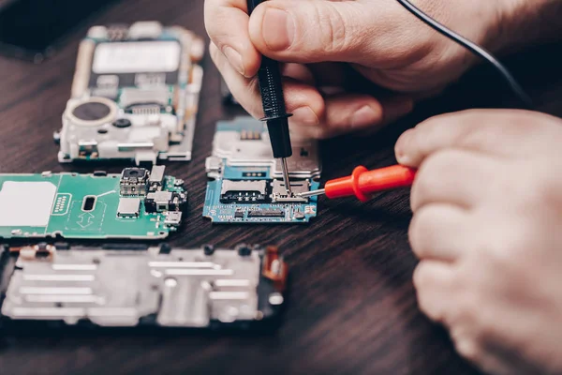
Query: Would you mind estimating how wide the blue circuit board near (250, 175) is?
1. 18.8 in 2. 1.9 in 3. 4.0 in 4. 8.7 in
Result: 2.
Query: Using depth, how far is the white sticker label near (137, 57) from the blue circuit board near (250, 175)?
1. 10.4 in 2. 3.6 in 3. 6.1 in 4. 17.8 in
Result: 2.
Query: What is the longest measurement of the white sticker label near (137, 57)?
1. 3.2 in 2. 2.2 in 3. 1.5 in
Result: 3.
